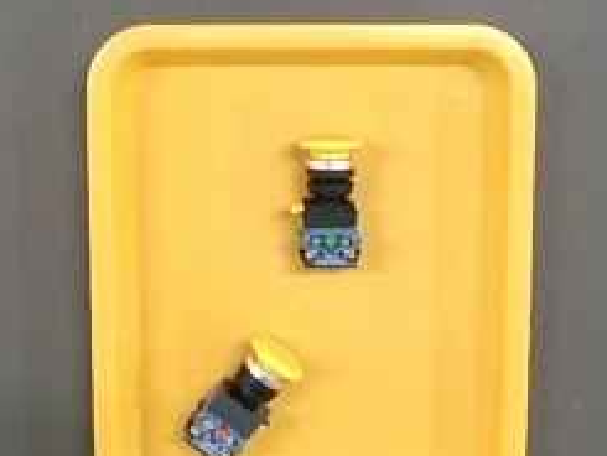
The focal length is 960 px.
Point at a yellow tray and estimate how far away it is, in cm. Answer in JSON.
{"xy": [405, 427], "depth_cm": 61.1}
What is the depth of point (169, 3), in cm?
59.2
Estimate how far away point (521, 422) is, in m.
0.58
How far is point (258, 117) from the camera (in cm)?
59.4
